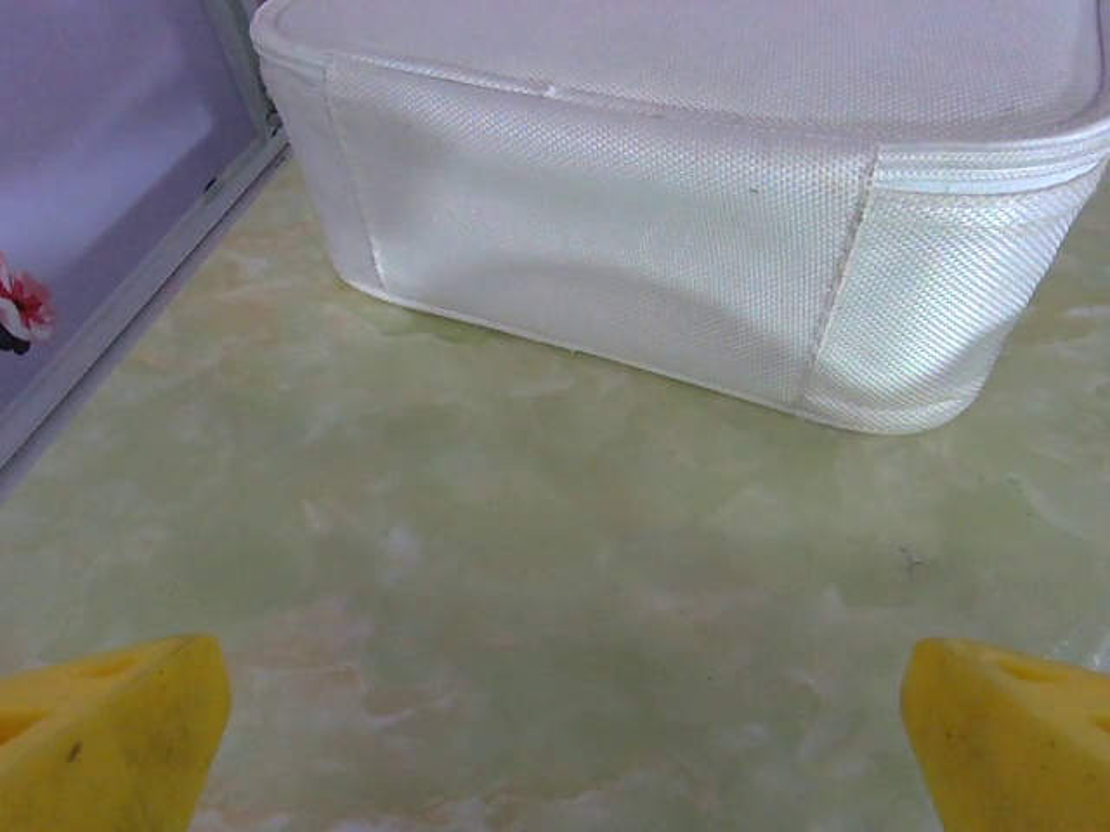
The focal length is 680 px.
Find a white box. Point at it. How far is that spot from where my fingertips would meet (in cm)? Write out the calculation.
Where the fingertips would meet: pixel (562, 628), depth ≈ 9.5 cm
White box: pixel (694, 227), depth ≈ 17.6 cm
Ahead = object depth - fingertip depth = 17.6 - 9.5 = 8.1 cm
Right of the fingertips ≈ 3.5 cm
Down from the fingertips ≈ -7.8 cm
Distance = √(ahead² + right² + down²) = √(8.1² + 3.5² + (-7.8)²) = 11.8 cm
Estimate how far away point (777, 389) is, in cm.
20.4
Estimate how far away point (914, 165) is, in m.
0.147
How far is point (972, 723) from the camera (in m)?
0.079
